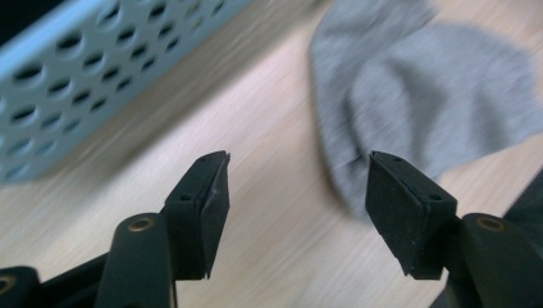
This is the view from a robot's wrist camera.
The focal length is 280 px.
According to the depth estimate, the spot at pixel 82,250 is 14.7 cm from the camera.
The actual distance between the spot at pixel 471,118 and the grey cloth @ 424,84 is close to 4.0 cm.
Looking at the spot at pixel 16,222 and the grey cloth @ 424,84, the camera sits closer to the spot at pixel 16,222.
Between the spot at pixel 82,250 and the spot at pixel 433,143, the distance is 21.7 cm.
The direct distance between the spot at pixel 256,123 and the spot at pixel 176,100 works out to 4.7 cm.
